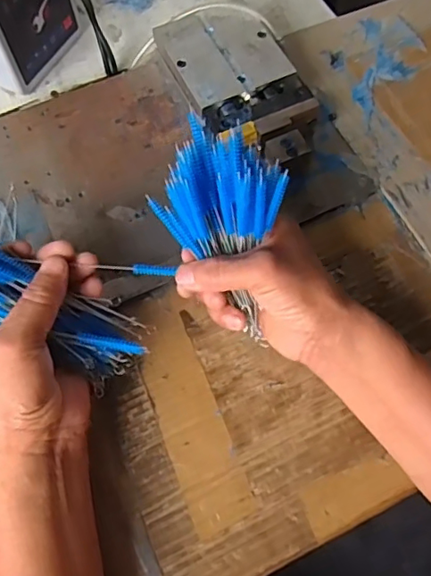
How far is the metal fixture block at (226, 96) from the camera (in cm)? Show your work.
Edge pixels: (190, 12), (291, 165)
Real size ≈ 16.7 cm
Size in pixels = √((291 − 190)² + (165 − 12)²) = 183 px
Focal length ≈ 540 px
Depth = focal length × real size ÷ size in pixels = 540 × 16.7 ÷ 183 = 49.3 cm
